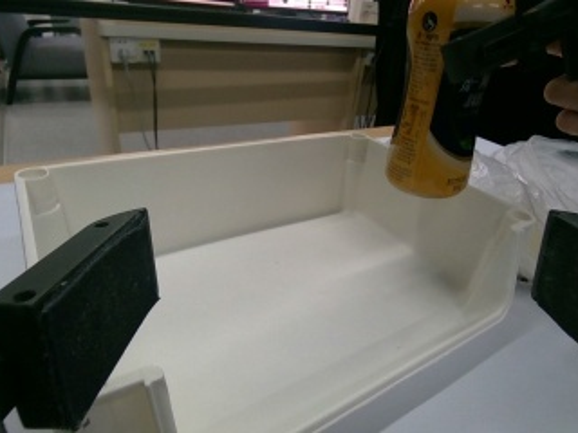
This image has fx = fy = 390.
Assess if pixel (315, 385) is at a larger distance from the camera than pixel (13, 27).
no
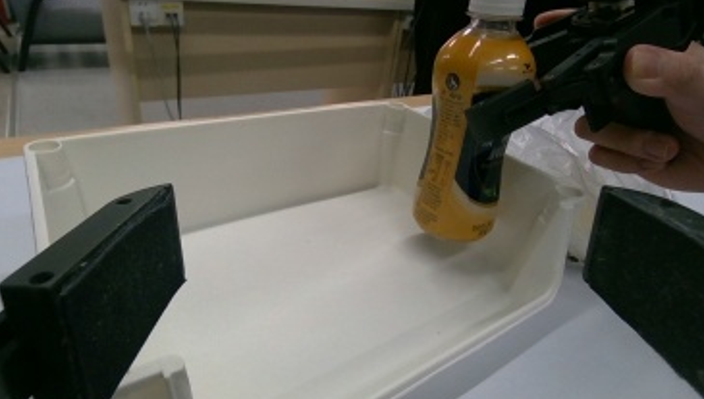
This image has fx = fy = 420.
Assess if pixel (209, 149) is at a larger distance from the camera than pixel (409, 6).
no
